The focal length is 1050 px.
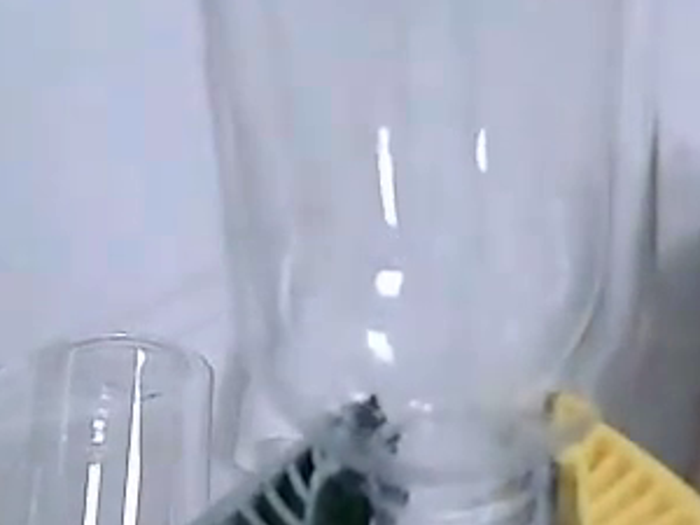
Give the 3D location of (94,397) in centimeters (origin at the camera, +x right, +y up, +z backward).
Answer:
(-6.7, -3.6, -29.3)

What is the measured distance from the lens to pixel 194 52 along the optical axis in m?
0.365

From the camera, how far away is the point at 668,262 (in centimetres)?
30.9

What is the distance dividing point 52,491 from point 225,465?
4.2 cm

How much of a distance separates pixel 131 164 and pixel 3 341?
6.8 centimetres

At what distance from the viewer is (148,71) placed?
0.360 metres

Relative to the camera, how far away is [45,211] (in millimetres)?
329

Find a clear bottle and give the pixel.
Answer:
(411,71)

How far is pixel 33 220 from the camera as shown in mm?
327

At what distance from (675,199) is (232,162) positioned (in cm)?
13.8

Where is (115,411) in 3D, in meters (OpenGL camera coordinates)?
(-0.061, -0.039, -0.290)

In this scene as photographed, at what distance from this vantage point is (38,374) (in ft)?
0.976

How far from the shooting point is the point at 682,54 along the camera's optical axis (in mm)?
358

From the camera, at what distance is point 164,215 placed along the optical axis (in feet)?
1.071

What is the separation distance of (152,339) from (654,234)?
0.150m
